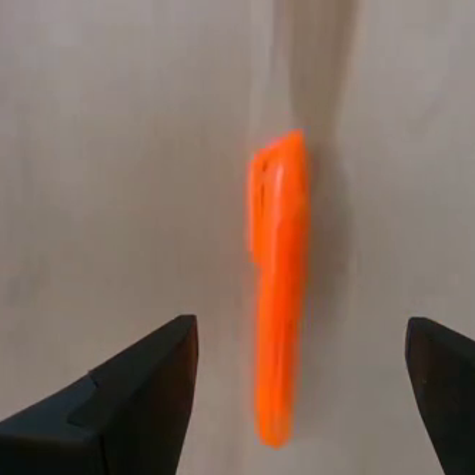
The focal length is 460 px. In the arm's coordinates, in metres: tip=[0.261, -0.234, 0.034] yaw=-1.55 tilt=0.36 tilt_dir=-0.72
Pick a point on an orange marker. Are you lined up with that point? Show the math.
Orange marker: pixel (277, 283)
Where the gripper would land: (288, 324)
Gap right in the picture ≈ -0.004 m
Gap up in the picture ≈ 0.012 m
Picture right, in the arm's axes = (cos(yaw), sin(yaw)) = (cos(-1.55), sin(-1.55)) = (0.021, -1.000)
Picture up, in the arm's axes = (-sin(yaw), cos(yaw)) = (1.000, 0.021)
Move = gap right · picture right + gap up · picture up = -0.004 · (0.021, -1.000) + 0.012 · (1.000, 0.021) = (0.012, 0.004) m
Target = tip + move = (0.261, -0.234) + (0.012, 0.004) = (0.273, -0.230) m
Distance to move = √(0.012² + 0.004²) = 0.013 m
Lined up (within 0.02 m)? 0.013 < 0.02, so yes
